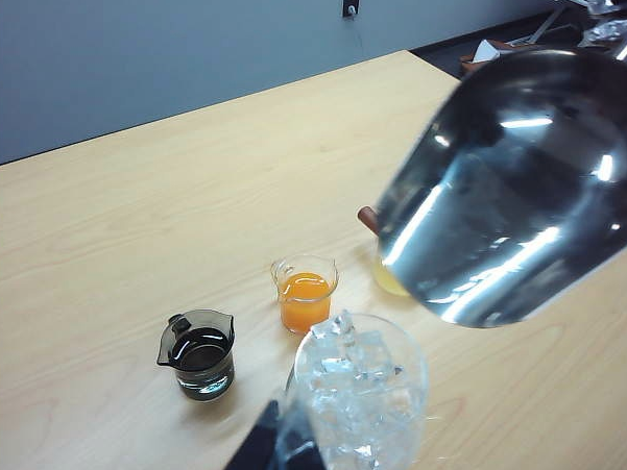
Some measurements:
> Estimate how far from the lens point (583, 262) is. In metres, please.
0.219 m
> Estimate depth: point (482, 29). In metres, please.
2.920 m
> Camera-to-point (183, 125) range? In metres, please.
0.732 m
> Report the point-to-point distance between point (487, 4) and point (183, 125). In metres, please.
2.718 m
